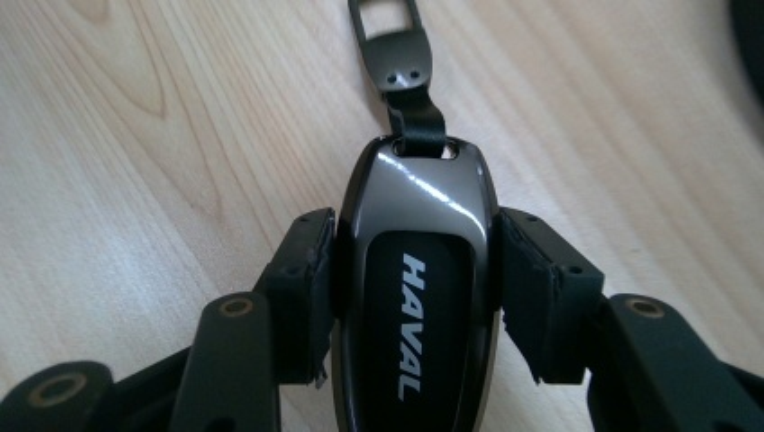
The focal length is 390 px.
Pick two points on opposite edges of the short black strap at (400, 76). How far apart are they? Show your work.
Physical size ≈ 1.8 cm
Endpoints: (375, 85), (432, 66)
Apparent size = √((432 - 375)² + (85 - 66)²) = 60 px
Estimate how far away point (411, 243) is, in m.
0.081
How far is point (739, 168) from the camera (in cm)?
12.4
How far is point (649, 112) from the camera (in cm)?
12.6
